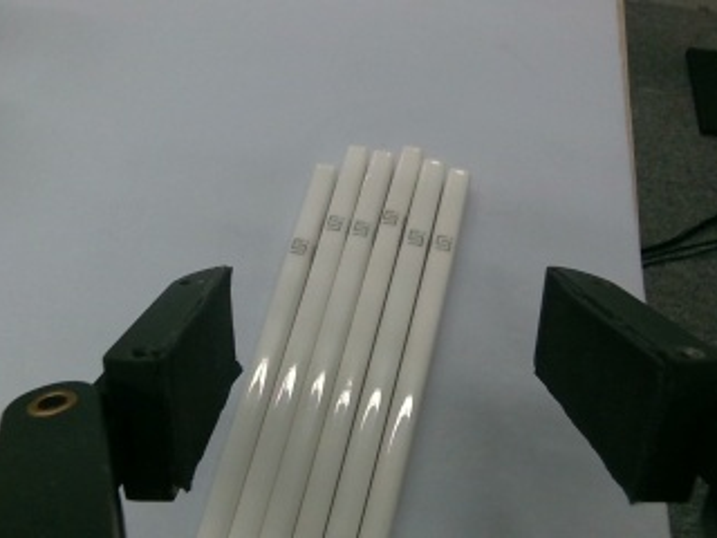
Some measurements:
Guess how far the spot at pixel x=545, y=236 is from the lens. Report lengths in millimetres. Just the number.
149
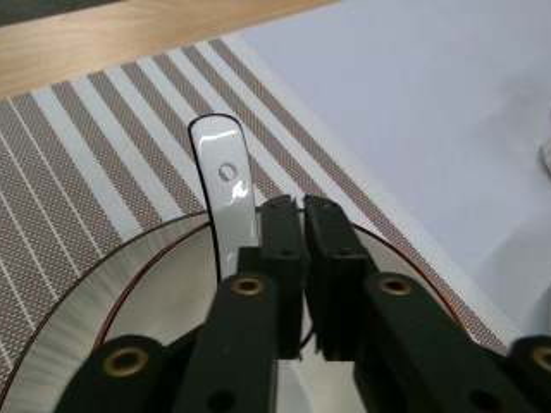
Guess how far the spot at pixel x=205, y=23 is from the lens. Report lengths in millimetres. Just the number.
317
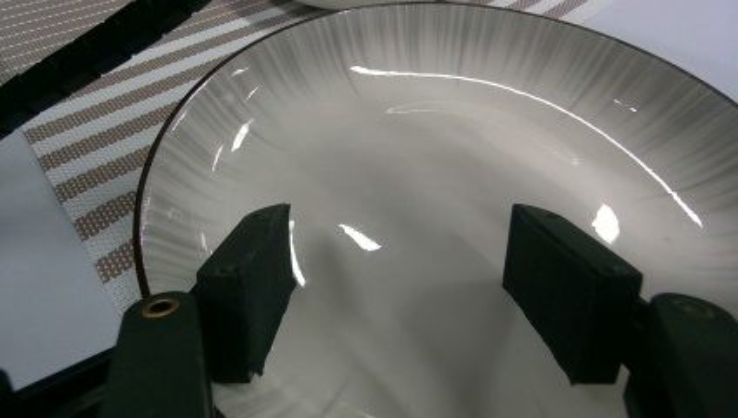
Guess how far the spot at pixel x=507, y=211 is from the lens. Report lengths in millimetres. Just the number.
127
